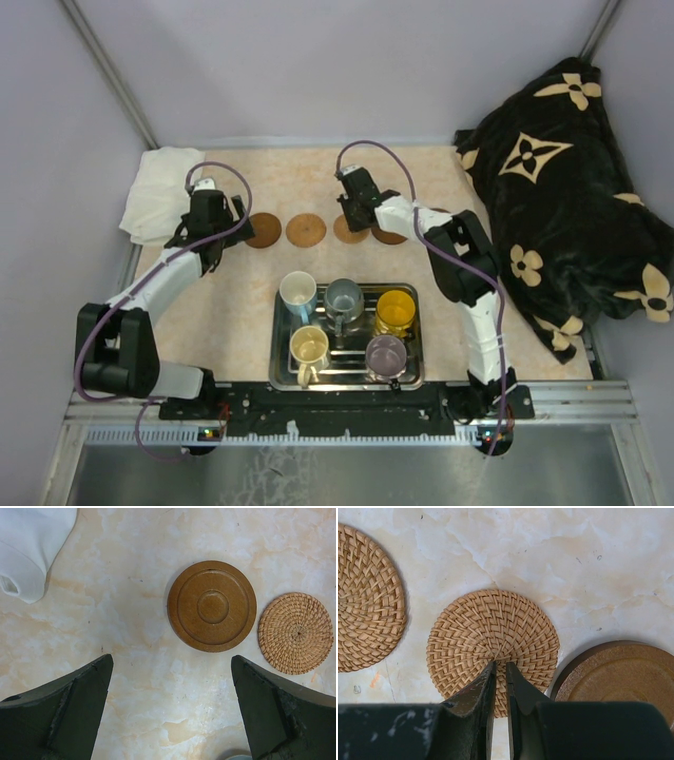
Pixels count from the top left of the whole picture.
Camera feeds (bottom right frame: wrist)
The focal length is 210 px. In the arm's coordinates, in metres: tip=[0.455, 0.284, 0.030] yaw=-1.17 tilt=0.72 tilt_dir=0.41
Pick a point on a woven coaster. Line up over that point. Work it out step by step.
Woven coaster: at (367, 597)
Spot straight below the gripper: (500, 662)
Offset right in the image ≈ -0.095 m
Offset up in the image ≈ 0.047 m
Image right, in the arm's axes = (cos(yaw), sin(yaw)) = (cos(-1.17), sin(-1.17)) = (0.390, -0.921)
Image up, in the arm's axes = (-sin(yaw), cos(yaw)) = (0.921, 0.390)
Move = offset right × image right + offset up × image up = -0.095 × (0.390, -0.921) + 0.047 × (0.921, 0.390) = (0.006, 0.106) m
New position = tip + move = (0.455, 0.284) + (0.006, 0.106) = (0.461, 0.390) m
Length of the move = √(0.006² + 0.106²) = 0.106 m
Lined up before the move (within 0.02 m)? 0.106 ≥ 0.02, so no
